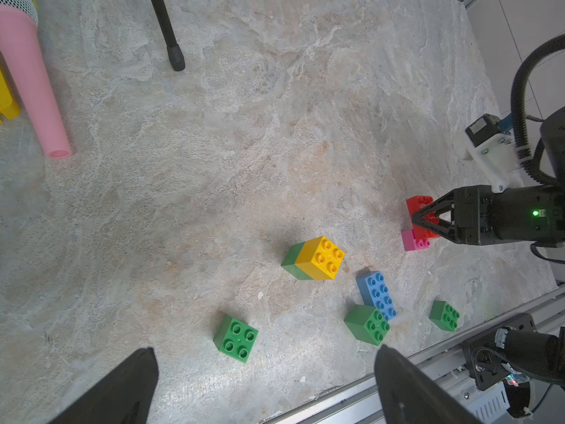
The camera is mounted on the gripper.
Is the small pink brick seen at 413,241 still farther away than 60 centimeters along the line the tool tip is pointing?
A: Yes B: No
Answer:
B
Which way should I jog the tool to line it up with the small pink brick seen at 413,241, left or right?
A: right B: left
Answer:
A
